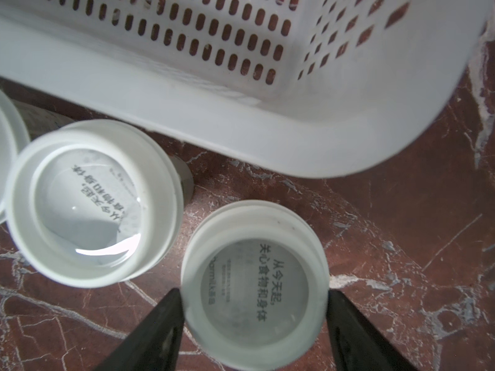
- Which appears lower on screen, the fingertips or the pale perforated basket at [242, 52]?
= the fingertips
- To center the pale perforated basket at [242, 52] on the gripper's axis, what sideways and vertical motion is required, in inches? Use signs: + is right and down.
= [-0.3, -3.9]
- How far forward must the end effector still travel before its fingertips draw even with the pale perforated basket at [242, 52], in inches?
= 4.2
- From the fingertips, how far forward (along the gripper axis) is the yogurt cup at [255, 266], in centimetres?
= 0.7
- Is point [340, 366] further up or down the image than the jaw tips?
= down
